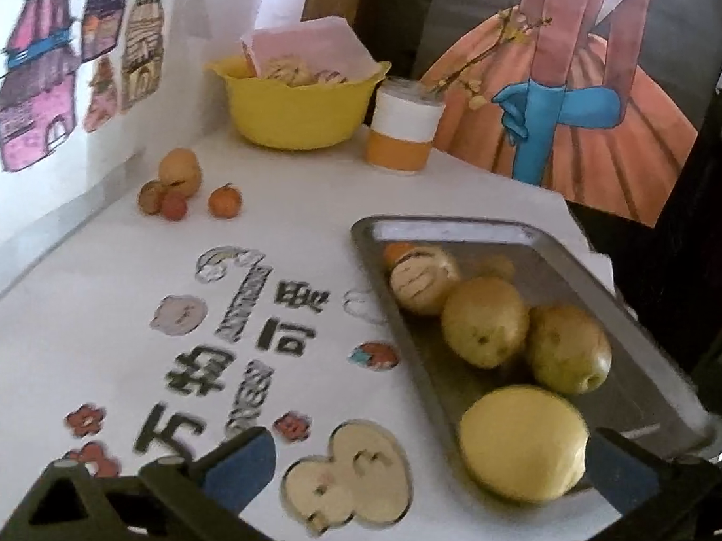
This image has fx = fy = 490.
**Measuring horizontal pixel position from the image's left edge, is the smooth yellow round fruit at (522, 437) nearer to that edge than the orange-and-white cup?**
no

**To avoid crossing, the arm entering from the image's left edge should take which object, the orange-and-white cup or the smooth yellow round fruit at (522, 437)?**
the orange-and-white cup

